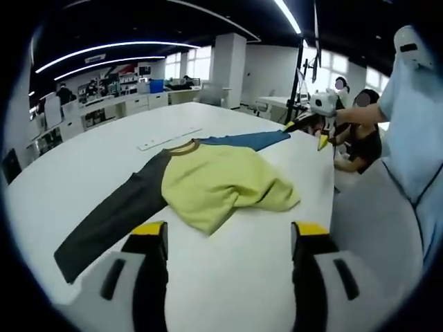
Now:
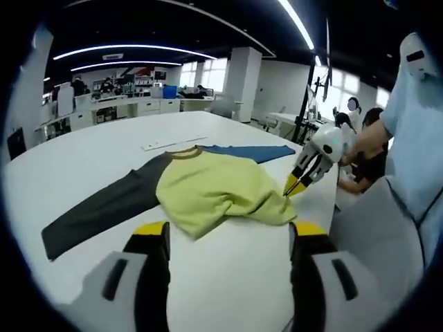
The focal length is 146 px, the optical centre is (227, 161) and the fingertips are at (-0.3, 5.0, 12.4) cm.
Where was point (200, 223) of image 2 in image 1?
[211, 219]
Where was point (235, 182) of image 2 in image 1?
[238, 173]
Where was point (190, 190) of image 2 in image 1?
[195, 186]
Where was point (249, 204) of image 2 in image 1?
[255, 194]
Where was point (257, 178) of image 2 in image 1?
[259, 166]
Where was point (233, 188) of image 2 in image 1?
[237, 179]
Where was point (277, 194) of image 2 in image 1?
[280, 181]
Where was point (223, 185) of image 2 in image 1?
[227, 178]
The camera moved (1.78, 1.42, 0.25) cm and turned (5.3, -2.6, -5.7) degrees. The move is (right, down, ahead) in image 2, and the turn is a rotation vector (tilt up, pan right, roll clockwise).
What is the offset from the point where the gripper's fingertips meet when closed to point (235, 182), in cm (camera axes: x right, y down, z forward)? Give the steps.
Same point in image 1: (238, 173)
Lens distortion: small
Without the rotation = (238, 173) rotated by (-5.3, 2.6, 5.7) degrees = (243, 188)
Shift in x = 243 − 235 = 8 px, too small to triangulate
Estimated depth ≈ 34.8 cm
Right of the camera = (x − centre x) × depth ÷ focal length = (235 − 227) × 34.8 ÷ 146 = 1.9 cm
Down from the camera = (y − centre y) × depth ÷ focal length = (182 − 161) × 34.8 ÷ 146 = 5.0 cm
From the fingertips = (right, down, depth) − fingertips = (1.9, 5.0, 34.8) − (-0.3, 5.0, 12.4) = (2.2, 0.0, 22.4) cm
Between the fingers? no
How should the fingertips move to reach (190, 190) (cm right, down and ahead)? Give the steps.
Same point in image 1: (195, 186)
Lens distortion: small
Without the rotation = (195, 186) rotated by (-5.3, 2.6, 5.7) degrees = (198, 197)
Shift in x = 198 − 190 = 8 px, too small to triangulate
Estimated depth ≈ 30.0 cm
Right of the camera ≈ -7.9 cm
Down from the camera ≈ 6.1 cm
From the fingertips = (right, down, depth) − fingertips = (-7.9, 6.1, 30.0) − (-0.3, 5.0, 12.4) = (-7.6, 1.1, 17.6) cm
Between the fingers? no
